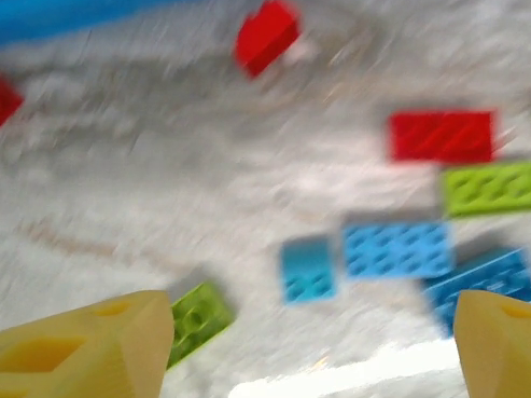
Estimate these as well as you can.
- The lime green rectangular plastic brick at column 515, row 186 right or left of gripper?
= right
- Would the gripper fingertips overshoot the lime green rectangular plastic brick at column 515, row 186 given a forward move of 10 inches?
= yes
